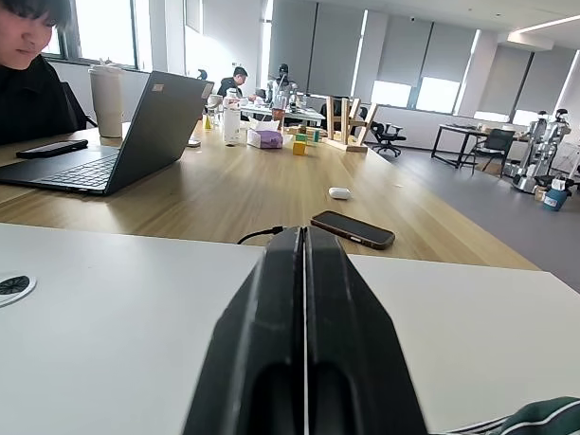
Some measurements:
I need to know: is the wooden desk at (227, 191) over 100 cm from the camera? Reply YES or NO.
NO
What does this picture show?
An office with a long wooden table holding a laptop, a phone and other items, with a person seated at the left and the black gripper in front.
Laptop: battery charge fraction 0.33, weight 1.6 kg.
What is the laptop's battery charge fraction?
0.33
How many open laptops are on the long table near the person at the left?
One
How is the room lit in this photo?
Brightly, with daylight from the windows
